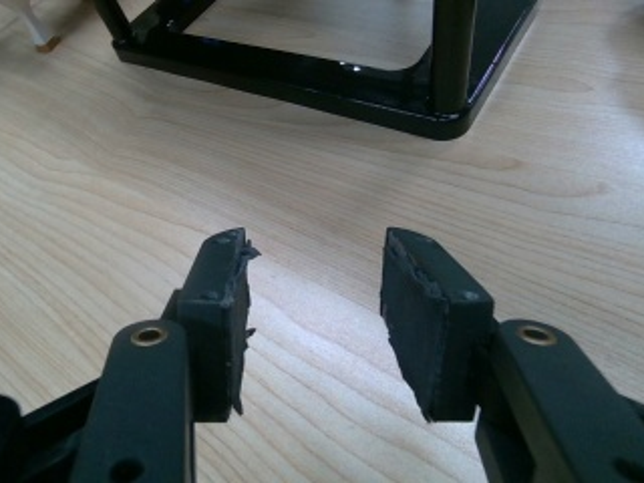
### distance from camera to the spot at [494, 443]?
Looks like 2.7 in.

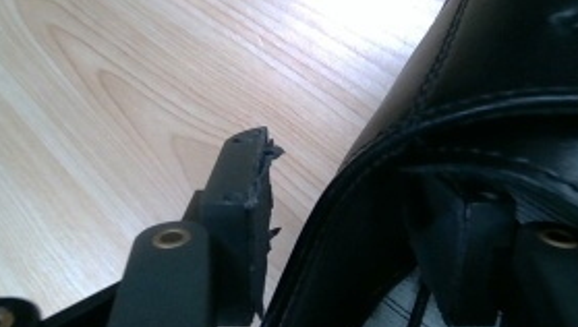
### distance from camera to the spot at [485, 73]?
Looks like 2.7 in.

